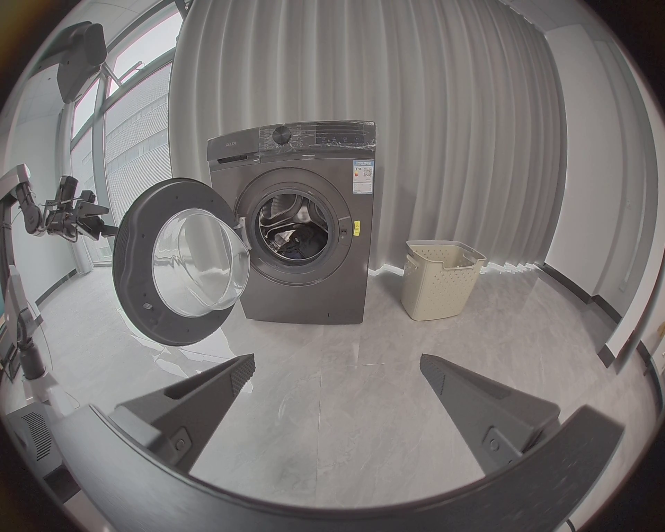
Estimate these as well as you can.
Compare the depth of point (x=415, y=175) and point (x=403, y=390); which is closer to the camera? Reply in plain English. Point (x=403, y=390), by the look of it.
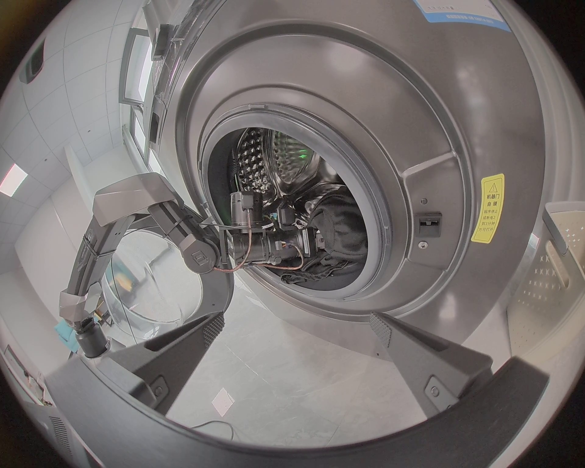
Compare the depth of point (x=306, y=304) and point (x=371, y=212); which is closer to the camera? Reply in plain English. Point (x=371, y=212), by the look of it.
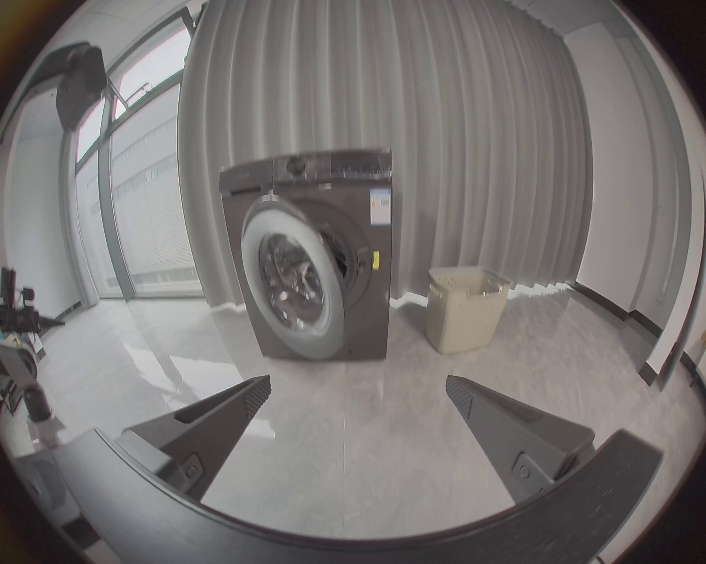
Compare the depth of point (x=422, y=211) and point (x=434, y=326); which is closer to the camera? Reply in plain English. Point (x=434, y=326), by the look of it.
